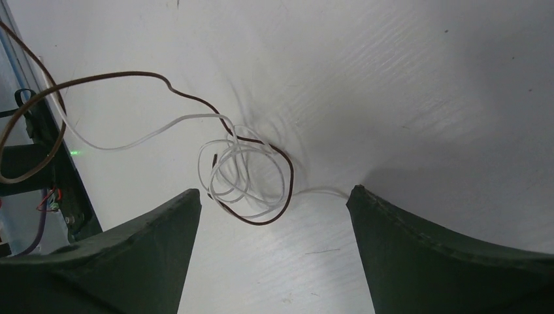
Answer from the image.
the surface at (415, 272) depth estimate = 78 millimetres
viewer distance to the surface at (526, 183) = 108 millimetres
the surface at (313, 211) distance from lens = 166 millimetres
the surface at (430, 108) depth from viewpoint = 123 millimetres
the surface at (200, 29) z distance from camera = 197 millimetres
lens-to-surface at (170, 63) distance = 221 millimetres
